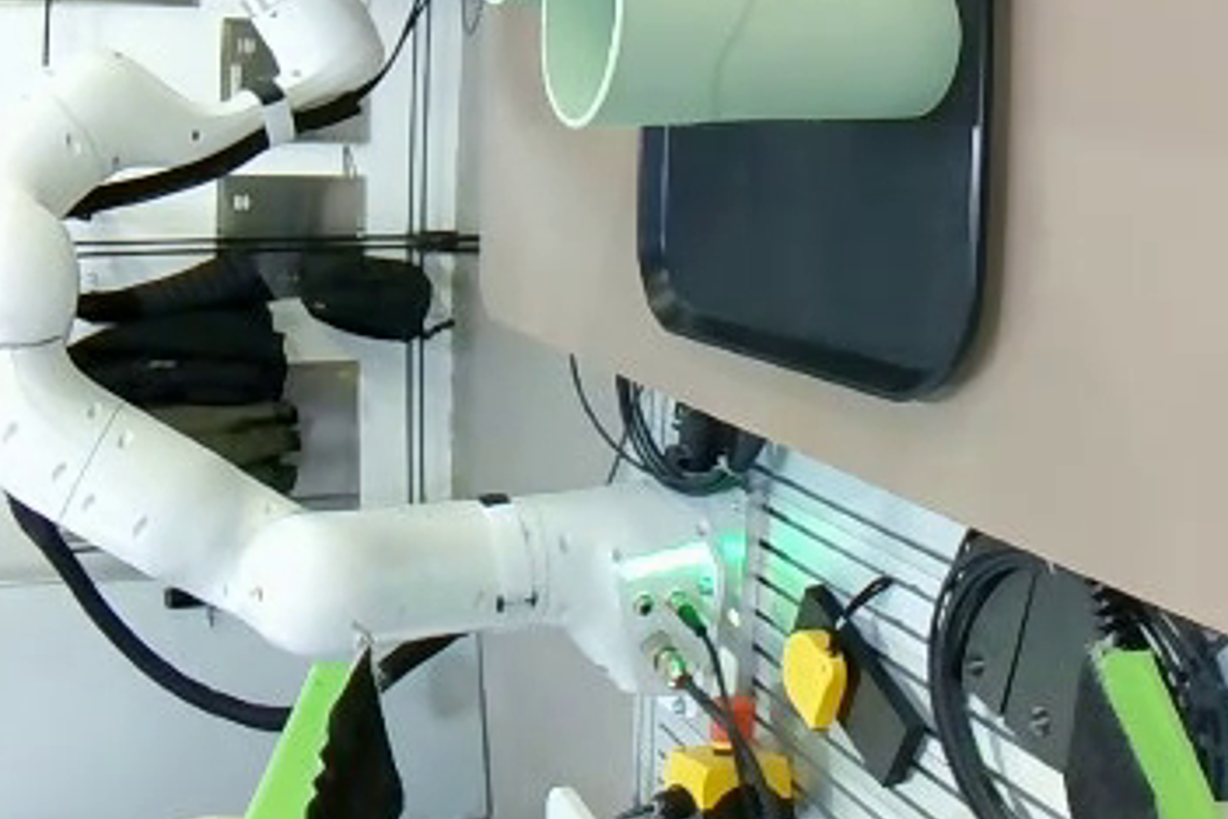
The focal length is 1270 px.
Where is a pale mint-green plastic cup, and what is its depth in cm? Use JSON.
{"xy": [680, 19], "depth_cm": 44.9}
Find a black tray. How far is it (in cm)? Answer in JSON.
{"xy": [813, 246], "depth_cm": 63.3}
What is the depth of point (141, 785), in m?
4.011
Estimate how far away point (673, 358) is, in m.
0.789
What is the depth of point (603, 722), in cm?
349.4
